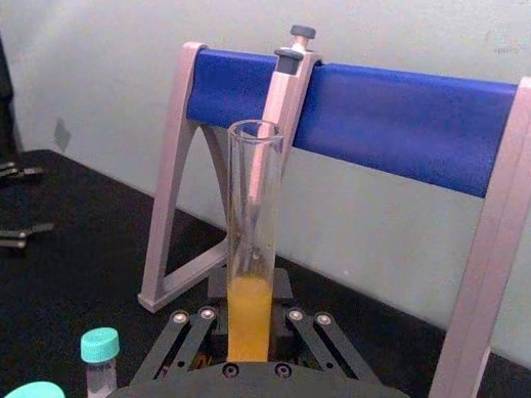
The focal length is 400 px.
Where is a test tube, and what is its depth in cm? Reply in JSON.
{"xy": [265, 147], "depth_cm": 10.9}
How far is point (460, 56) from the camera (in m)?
0.334
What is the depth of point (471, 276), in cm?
23.7
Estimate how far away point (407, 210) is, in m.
0.399
